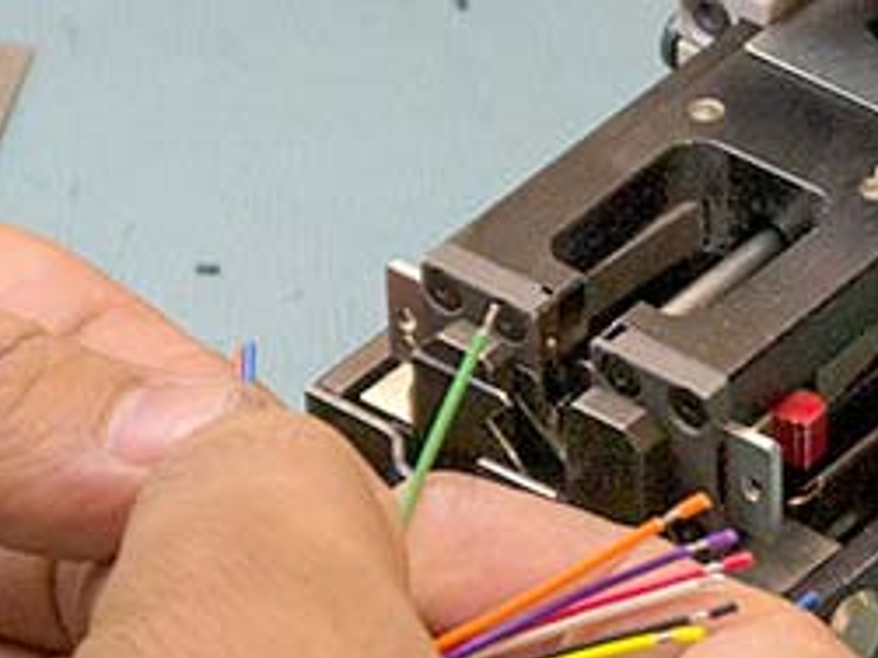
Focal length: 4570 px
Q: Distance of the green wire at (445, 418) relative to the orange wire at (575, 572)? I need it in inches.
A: about 0.9 inches
